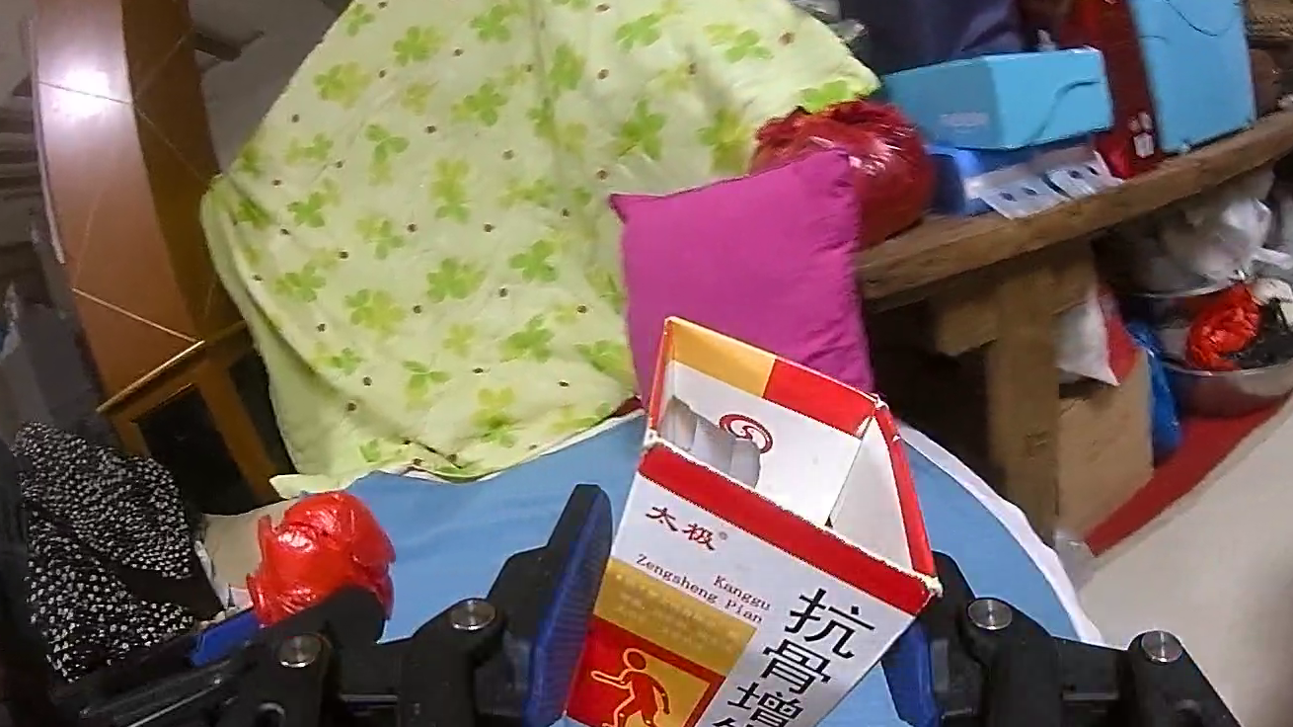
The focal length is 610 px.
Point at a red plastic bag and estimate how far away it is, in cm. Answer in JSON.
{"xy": [889, 159], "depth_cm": 64.0}
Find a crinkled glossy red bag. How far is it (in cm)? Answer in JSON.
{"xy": [1224, 329], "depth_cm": 94.8}
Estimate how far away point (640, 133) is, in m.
0.944
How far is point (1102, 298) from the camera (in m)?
0.831
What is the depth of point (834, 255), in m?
0.545
